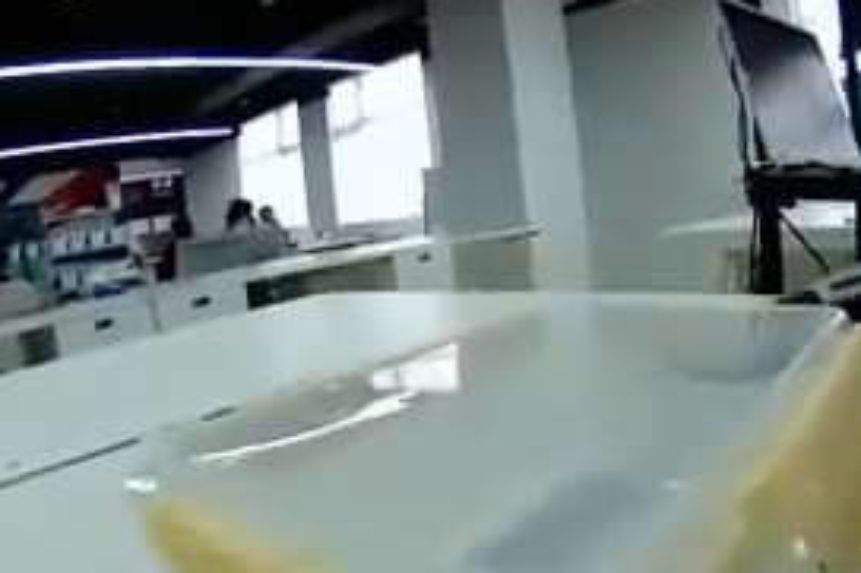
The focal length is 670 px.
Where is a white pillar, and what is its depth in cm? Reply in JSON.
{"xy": [511, 169], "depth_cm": 431.8}
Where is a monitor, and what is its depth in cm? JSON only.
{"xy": [786, 77], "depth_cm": 86.0}
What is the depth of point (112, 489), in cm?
33.6
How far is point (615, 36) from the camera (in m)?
4.89
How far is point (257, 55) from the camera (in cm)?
496.4
